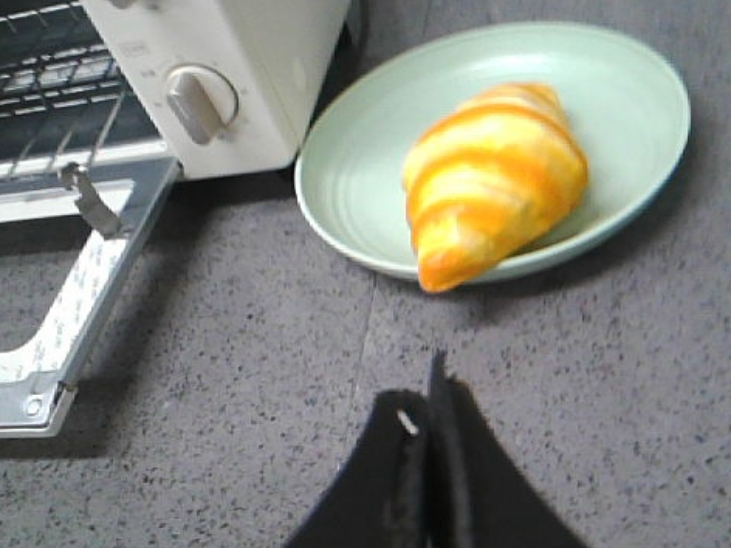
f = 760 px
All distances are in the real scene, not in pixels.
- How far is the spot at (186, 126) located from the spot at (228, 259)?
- About 76 millimetres, straight-line.
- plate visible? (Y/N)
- Y
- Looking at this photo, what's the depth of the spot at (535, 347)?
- It's about 310 millimetres away.
